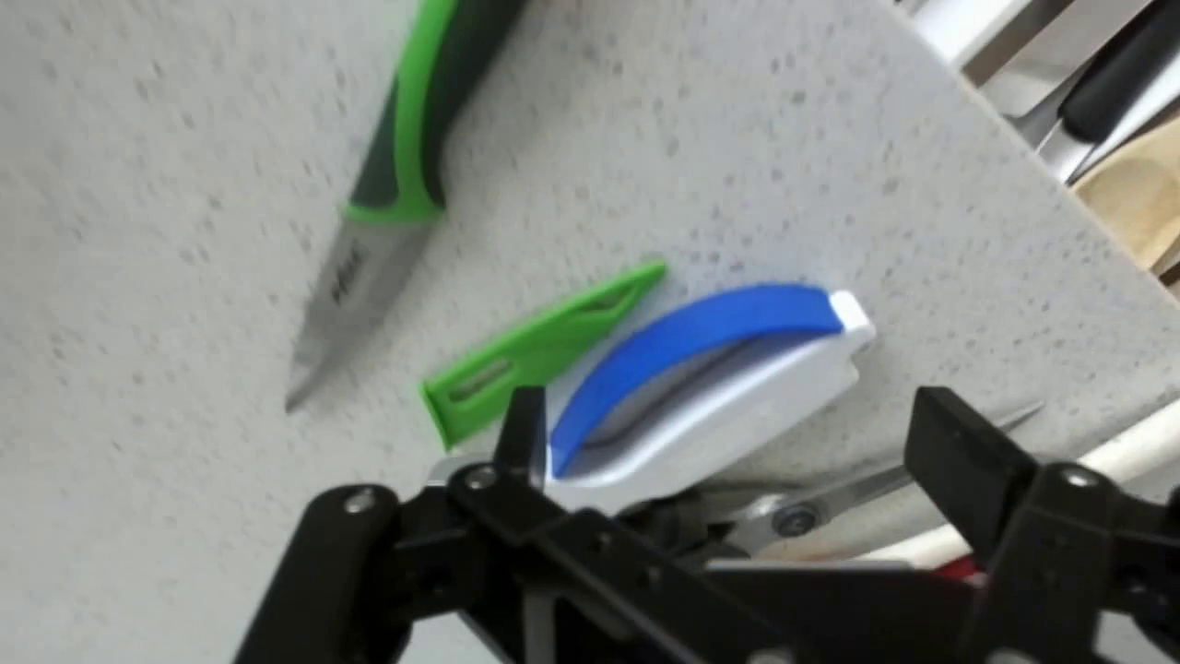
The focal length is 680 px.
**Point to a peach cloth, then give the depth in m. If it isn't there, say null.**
null

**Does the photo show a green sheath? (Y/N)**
Y

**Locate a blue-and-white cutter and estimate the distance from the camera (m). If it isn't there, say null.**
(x=747, y=419), 0.227 meters

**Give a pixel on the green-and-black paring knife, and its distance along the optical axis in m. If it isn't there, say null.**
(x=396, y=203), 0.182 meters

